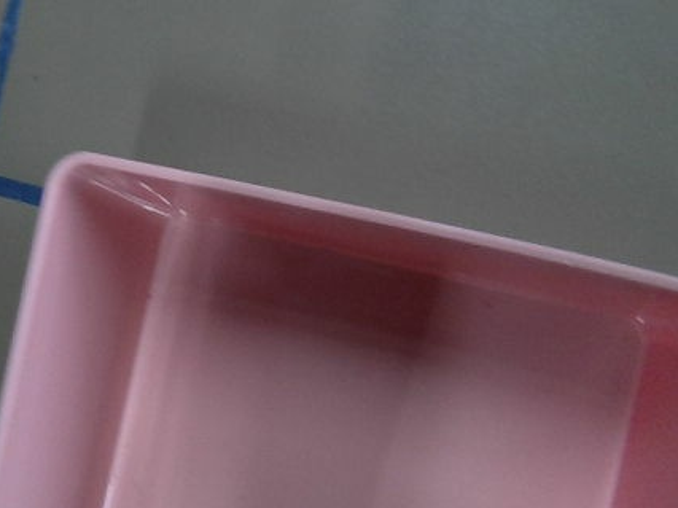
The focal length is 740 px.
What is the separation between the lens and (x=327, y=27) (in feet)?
1.194

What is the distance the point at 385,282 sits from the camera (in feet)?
1.147

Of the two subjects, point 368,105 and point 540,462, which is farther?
point 368,105

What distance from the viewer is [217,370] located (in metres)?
0.355

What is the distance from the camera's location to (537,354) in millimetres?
341

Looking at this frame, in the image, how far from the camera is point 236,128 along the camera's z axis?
1.196 feet

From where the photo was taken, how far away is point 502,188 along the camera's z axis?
0.350 meters

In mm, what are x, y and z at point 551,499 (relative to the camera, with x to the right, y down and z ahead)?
(94, 109, 336)

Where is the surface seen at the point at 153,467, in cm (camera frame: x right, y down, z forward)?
(-9.1, 10.5, 35.4)

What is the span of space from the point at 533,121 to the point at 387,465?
0.173 metres

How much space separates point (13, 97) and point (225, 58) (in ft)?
0.379

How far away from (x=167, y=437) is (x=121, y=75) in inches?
7.26

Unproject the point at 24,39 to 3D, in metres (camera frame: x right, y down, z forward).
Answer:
(-0.166, -0.114, 0.378)

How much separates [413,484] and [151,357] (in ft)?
0.456

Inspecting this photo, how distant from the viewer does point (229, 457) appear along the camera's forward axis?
351 mm

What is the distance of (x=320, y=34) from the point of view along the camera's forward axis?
364mm

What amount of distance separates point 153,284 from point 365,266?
10.6 cm

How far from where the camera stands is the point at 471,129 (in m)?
0.354

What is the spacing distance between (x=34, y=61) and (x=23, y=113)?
0.093ft
